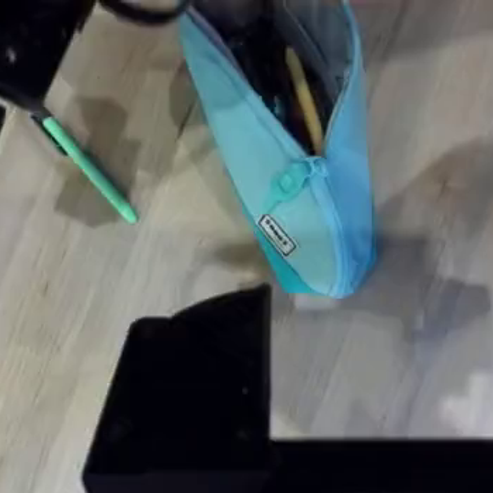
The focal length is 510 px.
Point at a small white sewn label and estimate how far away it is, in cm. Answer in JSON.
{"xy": [273, 233], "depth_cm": 35.4}
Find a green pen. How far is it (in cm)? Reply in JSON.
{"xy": [52, 126], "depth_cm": 41.8}
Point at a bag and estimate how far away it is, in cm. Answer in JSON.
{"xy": [306, 196], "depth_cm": 31.7}
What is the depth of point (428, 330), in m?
0.387
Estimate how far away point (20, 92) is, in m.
0.209
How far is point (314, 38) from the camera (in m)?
0.361
